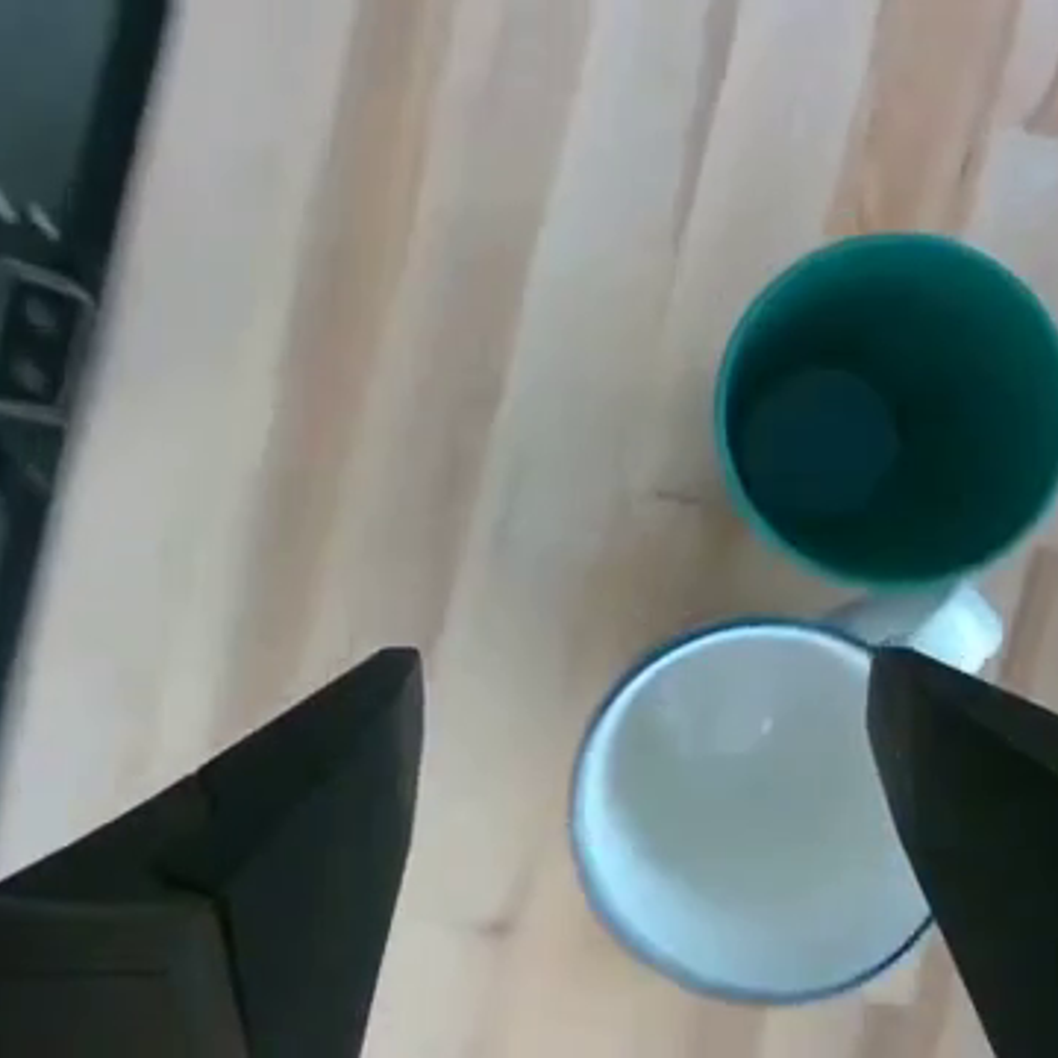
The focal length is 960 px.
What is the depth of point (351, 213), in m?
0.321
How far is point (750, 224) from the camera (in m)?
0.311
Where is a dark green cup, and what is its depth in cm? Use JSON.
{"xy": [894, 392], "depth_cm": 29.7}
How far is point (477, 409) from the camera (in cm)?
31.8
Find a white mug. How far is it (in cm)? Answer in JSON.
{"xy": [745, 868], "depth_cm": 21.2}
